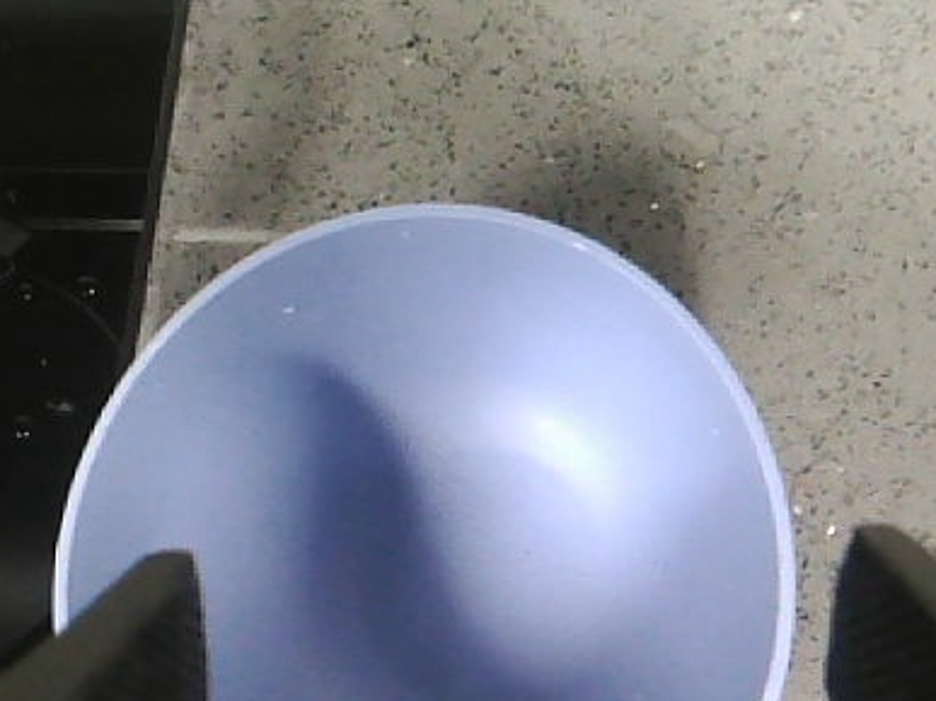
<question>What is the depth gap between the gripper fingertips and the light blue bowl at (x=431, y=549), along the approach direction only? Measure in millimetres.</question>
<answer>161 mm</answer>
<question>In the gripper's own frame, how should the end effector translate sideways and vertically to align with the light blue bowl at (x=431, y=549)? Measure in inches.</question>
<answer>0.9 in left / 3.7 in down</answer>
